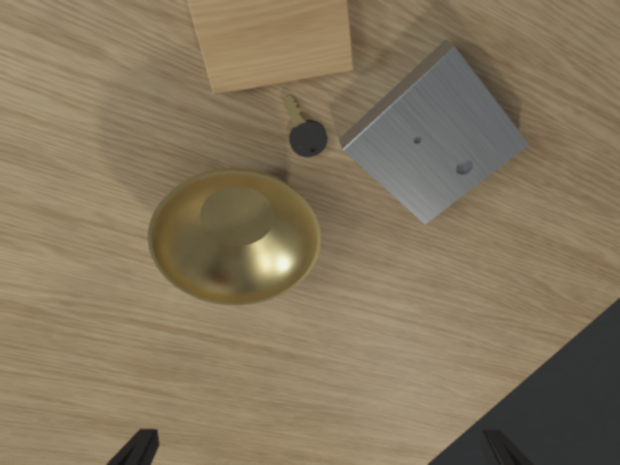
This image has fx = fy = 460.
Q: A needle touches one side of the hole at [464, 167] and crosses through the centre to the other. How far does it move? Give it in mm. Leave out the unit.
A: 12
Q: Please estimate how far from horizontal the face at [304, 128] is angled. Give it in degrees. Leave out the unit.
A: 1
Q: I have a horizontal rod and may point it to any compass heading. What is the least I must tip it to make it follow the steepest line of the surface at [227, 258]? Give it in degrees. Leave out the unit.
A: 37
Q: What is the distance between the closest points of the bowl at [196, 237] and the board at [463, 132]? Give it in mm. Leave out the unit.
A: 39
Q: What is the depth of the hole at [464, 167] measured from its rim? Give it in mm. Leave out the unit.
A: 4
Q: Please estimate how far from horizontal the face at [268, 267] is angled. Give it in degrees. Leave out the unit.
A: 45
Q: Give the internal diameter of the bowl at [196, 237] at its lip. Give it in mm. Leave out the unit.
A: 107
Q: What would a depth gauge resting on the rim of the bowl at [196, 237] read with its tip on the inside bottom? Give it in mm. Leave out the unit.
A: 32
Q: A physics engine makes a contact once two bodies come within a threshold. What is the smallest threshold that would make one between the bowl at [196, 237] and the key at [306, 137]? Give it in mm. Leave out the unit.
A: 24
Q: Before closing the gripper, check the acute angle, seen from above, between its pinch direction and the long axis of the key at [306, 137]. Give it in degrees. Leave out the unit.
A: 48
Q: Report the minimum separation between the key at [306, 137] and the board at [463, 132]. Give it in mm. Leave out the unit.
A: 8
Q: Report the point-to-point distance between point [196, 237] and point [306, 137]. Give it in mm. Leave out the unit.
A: 107
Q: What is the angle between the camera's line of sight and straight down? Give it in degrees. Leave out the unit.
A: 38
